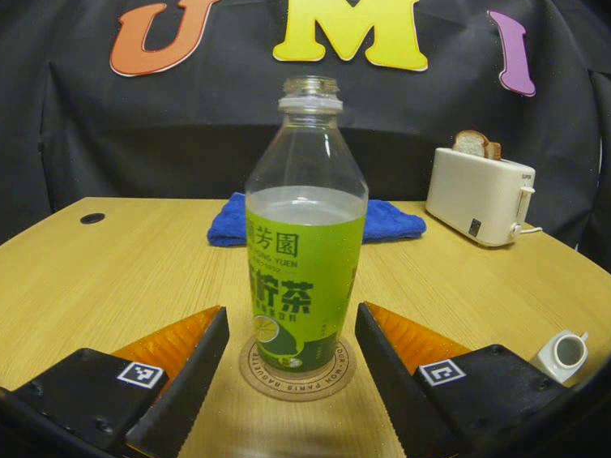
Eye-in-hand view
Q: Could you tell me the width of the bottle at 306,190 (centimetres)?
A: 5.4 cm
Q: Tell me which of the blue cloth and the green label sits nearer to the lens.
A: the green label
